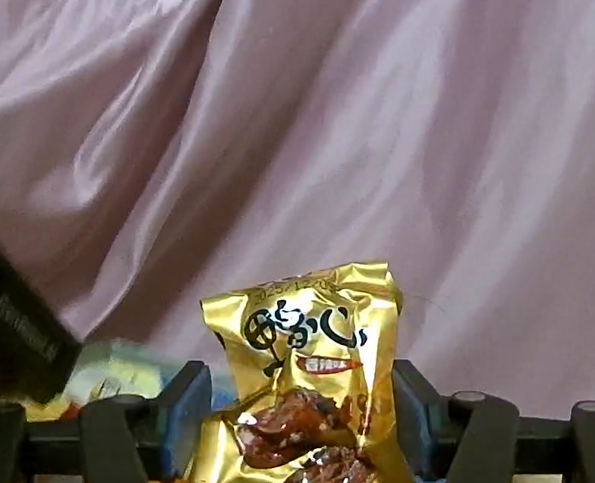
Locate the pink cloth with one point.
(445, 16)
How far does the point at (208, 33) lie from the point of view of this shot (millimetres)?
397 millimeters
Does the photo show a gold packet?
yes
